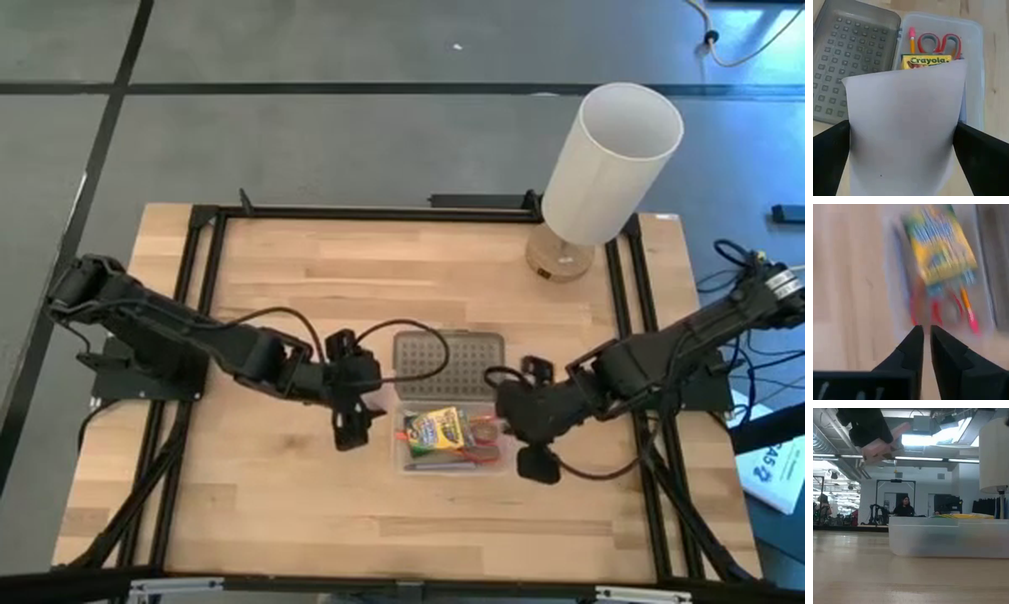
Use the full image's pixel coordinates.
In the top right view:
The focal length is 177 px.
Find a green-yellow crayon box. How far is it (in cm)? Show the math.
Location: (929, 60)
Opposite edges: (901, 62), (952, 59)
Apparent size = √((952 − 901)² + (62 − 59)²) = 51 px
Actual size ≈ 7.6 cm
Distance = focal length × actual size ÷ apparent size = 177 × 7.6 ÷ 51 = 26.4 cm
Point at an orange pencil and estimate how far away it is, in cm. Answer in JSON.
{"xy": [912, 39], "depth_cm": 32.3}
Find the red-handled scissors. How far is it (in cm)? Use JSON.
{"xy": [945, 39], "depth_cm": 32.1}
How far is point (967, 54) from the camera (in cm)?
31.7
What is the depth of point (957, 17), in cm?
34.7
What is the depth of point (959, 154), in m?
0.10
